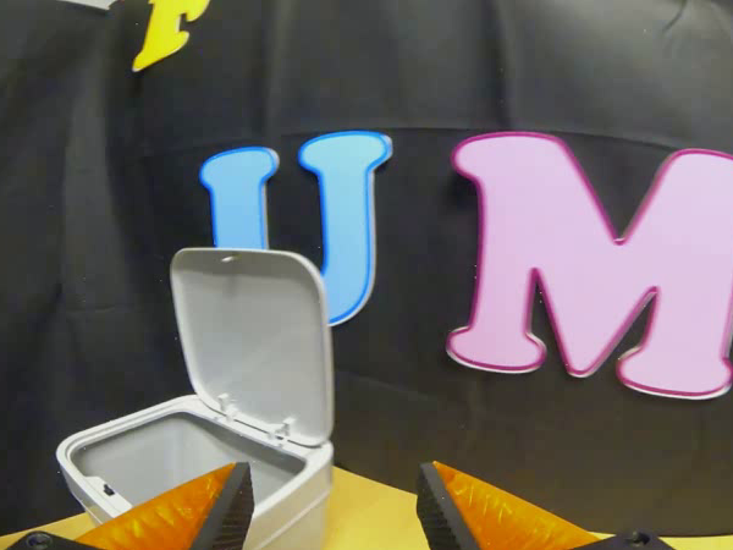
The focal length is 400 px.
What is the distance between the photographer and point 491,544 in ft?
0.25

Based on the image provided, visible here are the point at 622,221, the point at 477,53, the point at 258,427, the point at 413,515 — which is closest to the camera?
the point at 258,427

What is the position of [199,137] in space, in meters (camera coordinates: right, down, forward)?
(-0.274, -0.274, 0.586)

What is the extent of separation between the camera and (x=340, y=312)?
1.734 ft

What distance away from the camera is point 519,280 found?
0.41m

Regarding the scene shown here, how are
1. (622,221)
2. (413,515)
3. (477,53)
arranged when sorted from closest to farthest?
(622,221) → (477,53) → (413,515)

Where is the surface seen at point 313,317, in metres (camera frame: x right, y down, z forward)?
(-0.040, 0.036, 0.294)

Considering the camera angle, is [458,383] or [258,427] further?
[458,383]

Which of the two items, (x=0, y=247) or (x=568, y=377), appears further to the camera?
(x=0, y=247)

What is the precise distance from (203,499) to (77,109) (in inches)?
29.89

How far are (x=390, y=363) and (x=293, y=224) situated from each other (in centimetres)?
25.5

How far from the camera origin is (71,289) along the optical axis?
538mm

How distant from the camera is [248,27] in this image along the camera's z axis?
0.51 m

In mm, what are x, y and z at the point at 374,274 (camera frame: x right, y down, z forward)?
(10, -1, 500)

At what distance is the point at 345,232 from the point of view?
0.50m

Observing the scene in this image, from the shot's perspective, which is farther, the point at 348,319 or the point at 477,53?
the point at 348,319

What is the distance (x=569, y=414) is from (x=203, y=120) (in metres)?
0.73

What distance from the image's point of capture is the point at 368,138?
467 mm

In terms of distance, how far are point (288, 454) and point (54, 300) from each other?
578 millimetres

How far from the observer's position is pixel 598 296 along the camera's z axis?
0.37 metres

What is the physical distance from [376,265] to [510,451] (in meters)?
0.34

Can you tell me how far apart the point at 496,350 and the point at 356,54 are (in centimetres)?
47.0

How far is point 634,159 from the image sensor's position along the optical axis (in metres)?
0.32
